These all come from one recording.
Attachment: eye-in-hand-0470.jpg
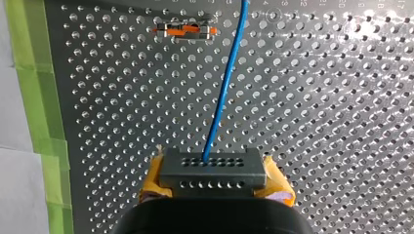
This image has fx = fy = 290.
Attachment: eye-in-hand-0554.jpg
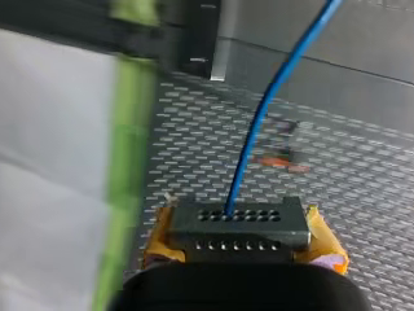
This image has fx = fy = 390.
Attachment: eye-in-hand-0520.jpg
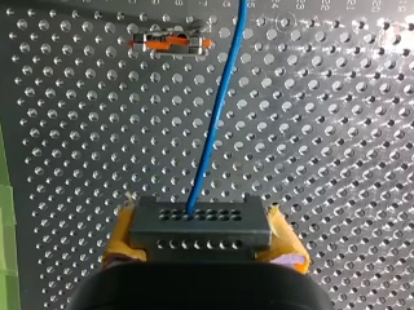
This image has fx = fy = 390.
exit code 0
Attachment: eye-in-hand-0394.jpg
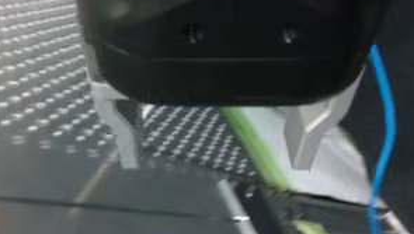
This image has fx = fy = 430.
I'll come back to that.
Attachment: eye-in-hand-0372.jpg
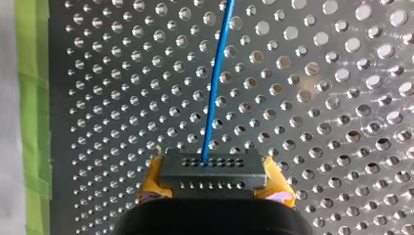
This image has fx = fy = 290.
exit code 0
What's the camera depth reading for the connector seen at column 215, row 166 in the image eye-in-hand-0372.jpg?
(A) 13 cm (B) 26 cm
A
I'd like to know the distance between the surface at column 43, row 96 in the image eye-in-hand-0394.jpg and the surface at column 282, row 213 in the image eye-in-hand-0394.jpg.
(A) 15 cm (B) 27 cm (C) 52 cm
B
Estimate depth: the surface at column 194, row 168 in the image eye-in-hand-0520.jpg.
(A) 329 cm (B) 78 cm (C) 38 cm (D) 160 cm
C
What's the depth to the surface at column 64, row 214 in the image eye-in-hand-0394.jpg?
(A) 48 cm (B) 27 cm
B
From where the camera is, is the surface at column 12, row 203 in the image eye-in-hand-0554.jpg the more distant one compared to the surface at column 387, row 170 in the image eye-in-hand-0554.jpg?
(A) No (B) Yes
B
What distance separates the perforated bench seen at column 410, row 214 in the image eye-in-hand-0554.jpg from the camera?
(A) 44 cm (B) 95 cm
A
